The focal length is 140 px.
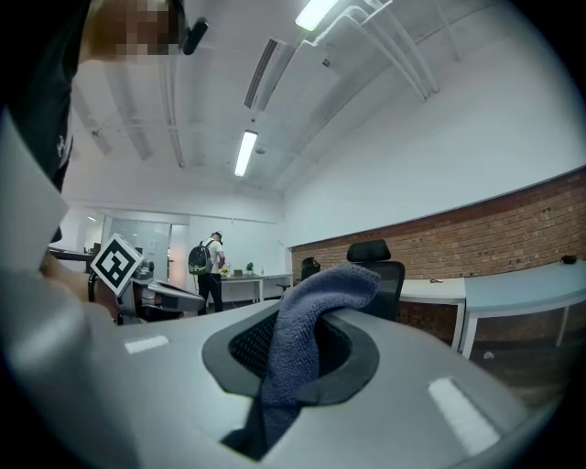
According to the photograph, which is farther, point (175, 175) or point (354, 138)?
point (175, 175)

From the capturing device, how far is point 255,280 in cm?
260.5

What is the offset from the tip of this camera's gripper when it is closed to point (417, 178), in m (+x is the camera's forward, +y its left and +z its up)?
(1.085, -1.377, 0.698)

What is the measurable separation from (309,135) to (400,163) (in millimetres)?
1609

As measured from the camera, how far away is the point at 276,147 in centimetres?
244.9

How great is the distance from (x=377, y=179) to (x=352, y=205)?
524 millimetres

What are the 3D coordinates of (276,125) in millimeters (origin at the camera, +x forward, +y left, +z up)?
(1995, 340, 1880)

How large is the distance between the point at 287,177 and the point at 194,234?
2.615m

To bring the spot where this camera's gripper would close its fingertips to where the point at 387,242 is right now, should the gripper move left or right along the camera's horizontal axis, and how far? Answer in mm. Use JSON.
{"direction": "right", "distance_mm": 1181}

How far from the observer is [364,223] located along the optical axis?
71.52 inches

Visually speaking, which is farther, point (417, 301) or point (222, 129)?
point (222, 129)

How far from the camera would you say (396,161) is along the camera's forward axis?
1.405 metres

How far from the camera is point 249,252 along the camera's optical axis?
129.58 inches

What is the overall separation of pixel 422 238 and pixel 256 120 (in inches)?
115.16

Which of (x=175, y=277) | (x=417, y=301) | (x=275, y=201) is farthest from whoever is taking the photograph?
(x=275, y=201)

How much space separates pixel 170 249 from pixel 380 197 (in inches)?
166.75

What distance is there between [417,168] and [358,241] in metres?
1.254

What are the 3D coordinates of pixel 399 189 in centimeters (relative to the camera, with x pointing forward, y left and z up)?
(138.6, -125.2, 55.5)

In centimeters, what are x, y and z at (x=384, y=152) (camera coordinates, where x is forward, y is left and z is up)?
(153.9, -121.6, 113.9)

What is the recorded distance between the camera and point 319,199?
8.930 ft

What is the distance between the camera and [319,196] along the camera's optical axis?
272.7 cm

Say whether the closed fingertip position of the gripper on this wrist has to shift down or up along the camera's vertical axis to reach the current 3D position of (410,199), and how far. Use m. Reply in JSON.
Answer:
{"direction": "up", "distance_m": 0.462}

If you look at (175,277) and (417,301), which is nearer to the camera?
(417,301)

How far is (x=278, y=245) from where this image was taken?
3.707 meters

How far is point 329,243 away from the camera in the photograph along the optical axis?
2.542m

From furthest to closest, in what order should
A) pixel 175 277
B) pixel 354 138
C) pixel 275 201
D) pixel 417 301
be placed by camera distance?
1. pixel 275 201
2. pixel 175 277
3. pixel 354 138
4. pixel 417 301

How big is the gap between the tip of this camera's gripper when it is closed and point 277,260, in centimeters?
358.2
